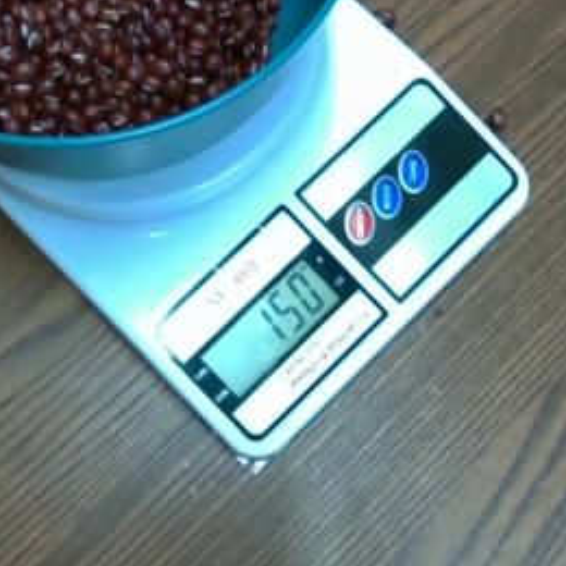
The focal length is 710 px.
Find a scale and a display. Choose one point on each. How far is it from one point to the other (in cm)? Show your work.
Scale: at (260, 257), depth ≈ 25.5 cm
Display: at (290, 310), depth ≈ 25.5 cm
Offset in the image plane ≈ 2.2 cm
Depth offset = 25.5 − 25.5 = 0.0 cm
Total distance = √(offset in the image plane² + depth offset²) = √(2.2² + 0.0²) = 2.2 cm
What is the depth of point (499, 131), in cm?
28.4
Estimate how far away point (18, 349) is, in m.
0.270
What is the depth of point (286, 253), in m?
0.255
